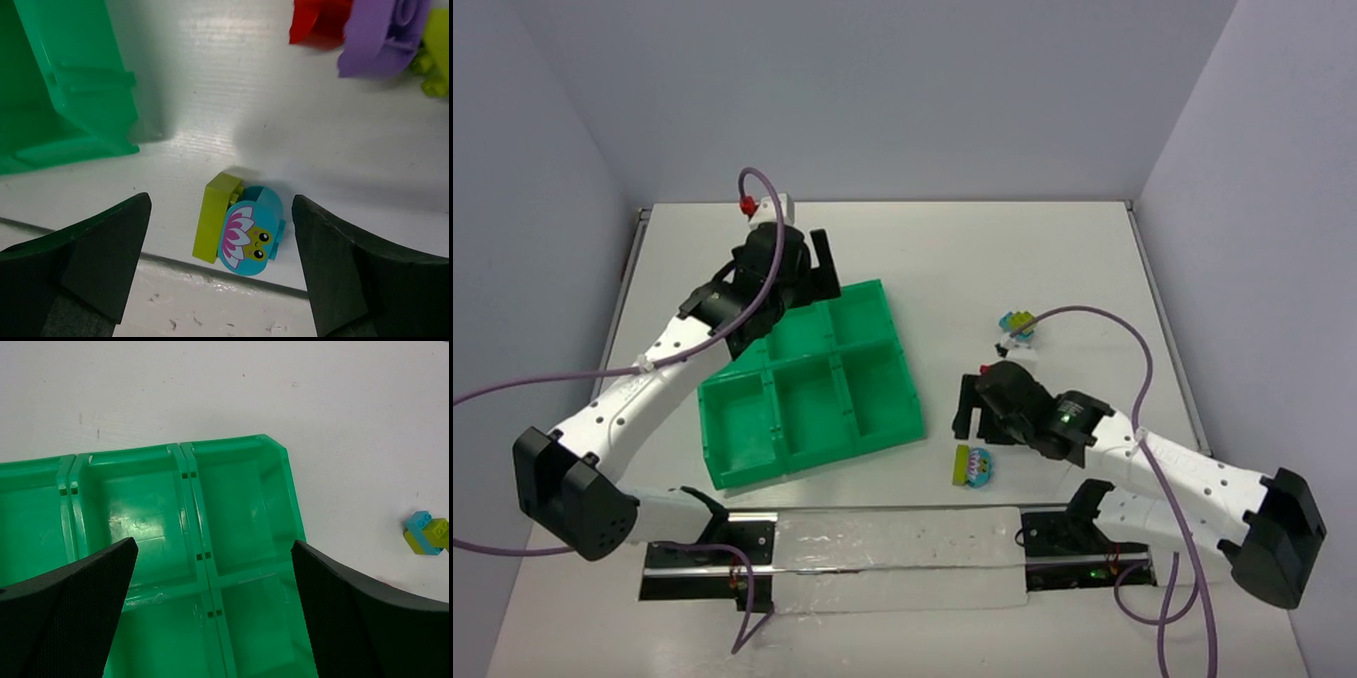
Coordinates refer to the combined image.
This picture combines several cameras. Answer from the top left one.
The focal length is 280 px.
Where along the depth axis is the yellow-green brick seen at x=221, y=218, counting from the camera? About 201 millimeters.
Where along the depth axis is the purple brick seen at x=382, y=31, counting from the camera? About 119 millimeters.
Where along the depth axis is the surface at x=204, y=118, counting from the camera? About 217 millimeters.
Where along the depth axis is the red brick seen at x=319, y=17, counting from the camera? About 144 millimeters.
